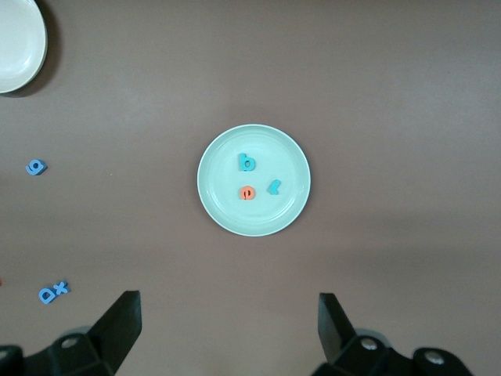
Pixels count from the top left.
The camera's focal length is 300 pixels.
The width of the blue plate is 19.7 cm.
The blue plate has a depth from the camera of 54.4 cm.
